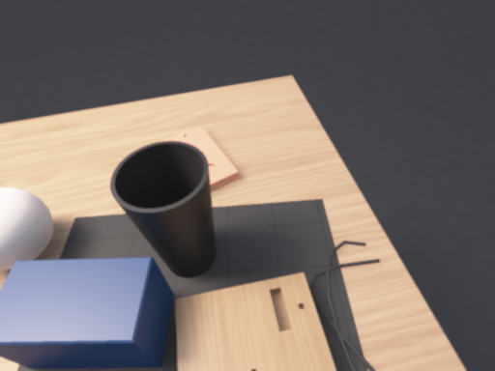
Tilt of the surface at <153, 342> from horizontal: 90°
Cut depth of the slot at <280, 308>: 11 mm
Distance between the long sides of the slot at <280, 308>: 9 mm
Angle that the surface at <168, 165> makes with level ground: 85°
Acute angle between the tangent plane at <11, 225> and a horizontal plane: 52°
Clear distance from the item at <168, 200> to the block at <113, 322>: 10 mm
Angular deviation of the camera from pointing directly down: 41°
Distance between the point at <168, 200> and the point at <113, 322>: 107 mm
